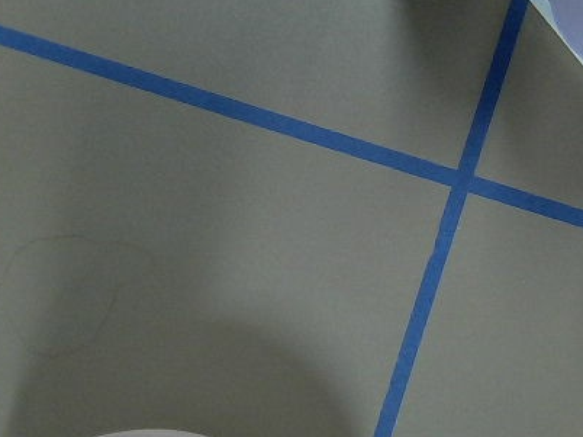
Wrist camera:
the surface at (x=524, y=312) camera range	37.7 cm
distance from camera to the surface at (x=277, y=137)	37.5 cm
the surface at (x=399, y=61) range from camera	37.4 cm
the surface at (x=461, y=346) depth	37.8 cm
